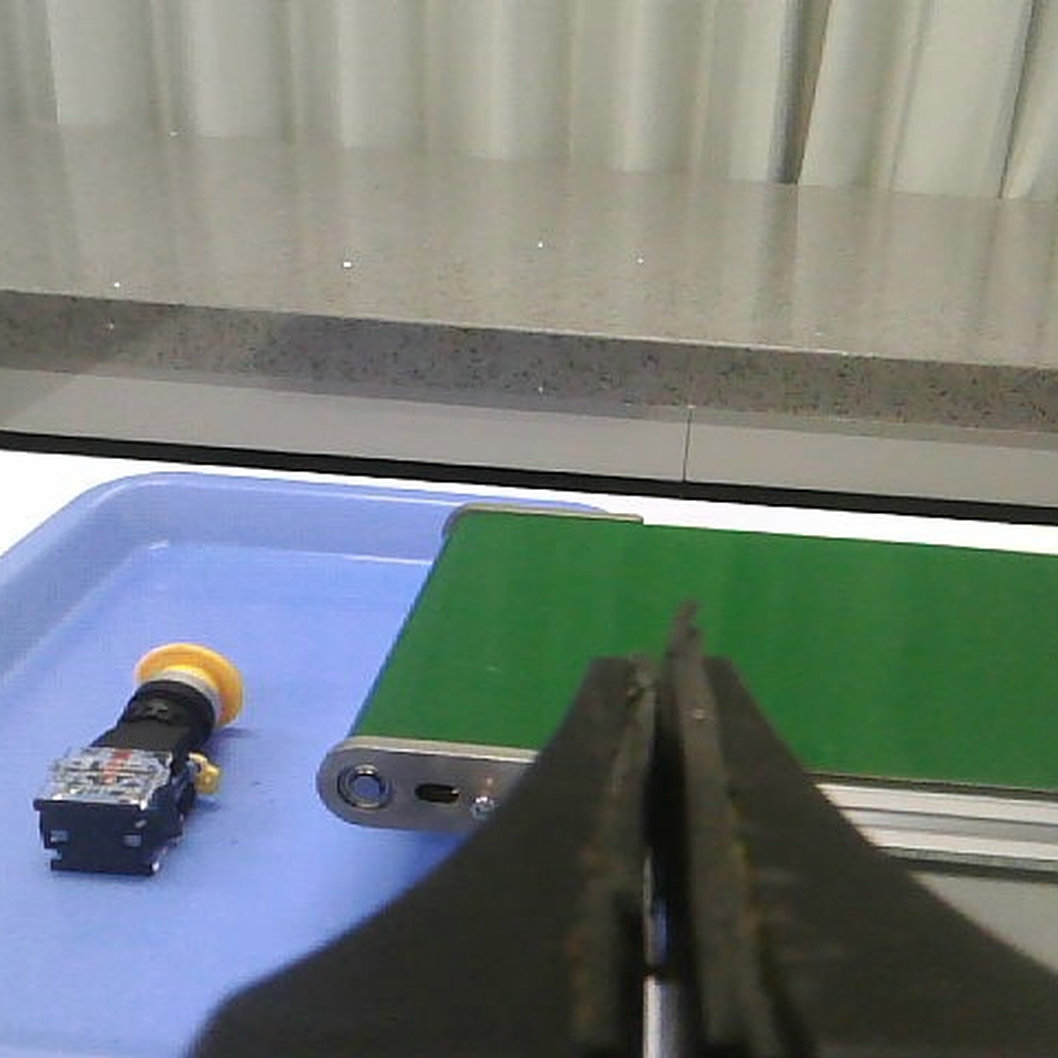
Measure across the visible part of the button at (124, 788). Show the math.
Actual span ≈ 8.4 cm
Edges: (69, 869), (219, 654)
Span in pixels = √((219 - 69)² + (869 - 654)²) = 262 px
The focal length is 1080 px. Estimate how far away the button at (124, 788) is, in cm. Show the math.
Depth = focal length · actual span / span in pixels = 1080 · 8.4 / 262 = 34.6 cm
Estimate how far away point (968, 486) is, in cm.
63.7
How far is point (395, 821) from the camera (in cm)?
30.9
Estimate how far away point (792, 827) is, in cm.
8.1
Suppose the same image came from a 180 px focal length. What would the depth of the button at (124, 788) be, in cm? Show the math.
Depth = focal length · actual span / span in pixels = 180 · 8.4 / 262 = 5.8 cm
